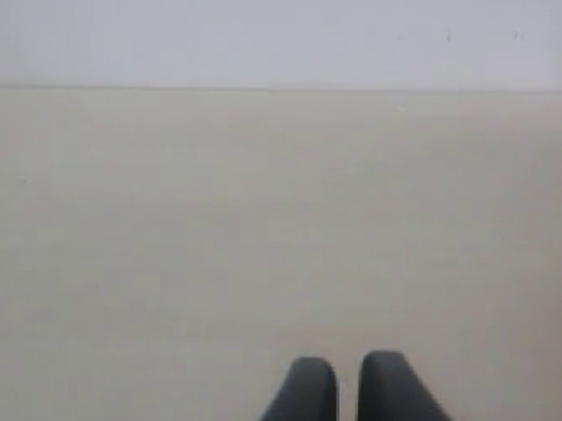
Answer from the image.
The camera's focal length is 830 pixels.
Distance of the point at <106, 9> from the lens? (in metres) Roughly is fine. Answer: Its depth is about 0.61 metres.
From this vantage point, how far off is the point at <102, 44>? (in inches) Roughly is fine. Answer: Looks like 25 inches.
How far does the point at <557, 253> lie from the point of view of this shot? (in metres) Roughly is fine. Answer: It's about 0.44 metres away.
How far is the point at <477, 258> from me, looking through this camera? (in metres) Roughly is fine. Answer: Roughly 0.44 metres.
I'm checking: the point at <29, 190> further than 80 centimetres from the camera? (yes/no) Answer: No.
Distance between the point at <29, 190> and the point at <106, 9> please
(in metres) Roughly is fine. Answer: Close to 0.16 metres.
